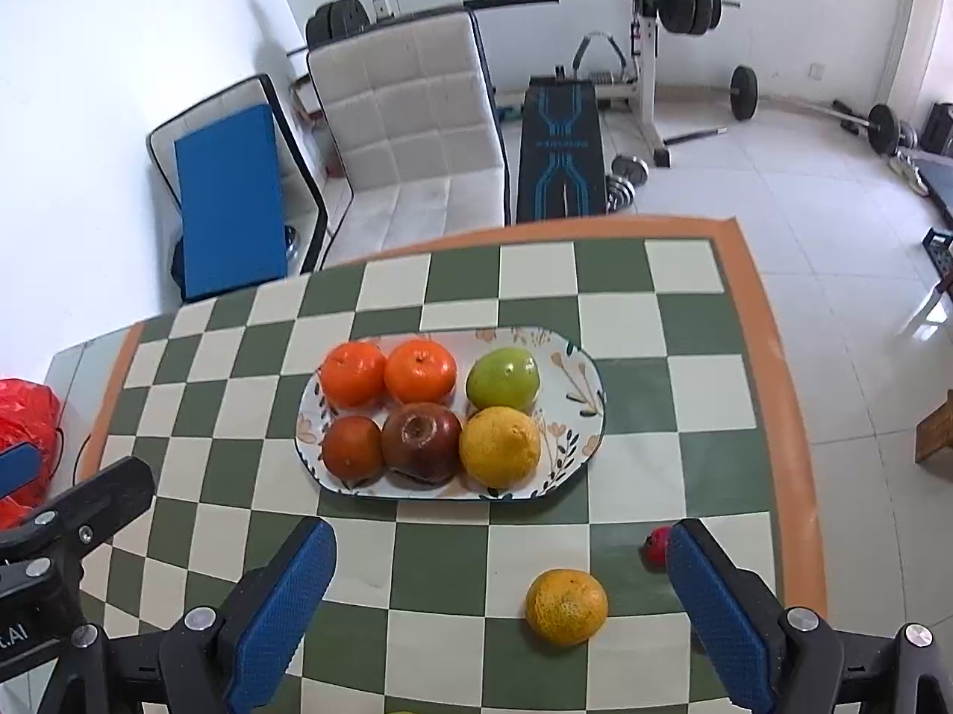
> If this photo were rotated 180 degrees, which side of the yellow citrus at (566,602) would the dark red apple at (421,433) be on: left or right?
right
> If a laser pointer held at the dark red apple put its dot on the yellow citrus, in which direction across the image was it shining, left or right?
right
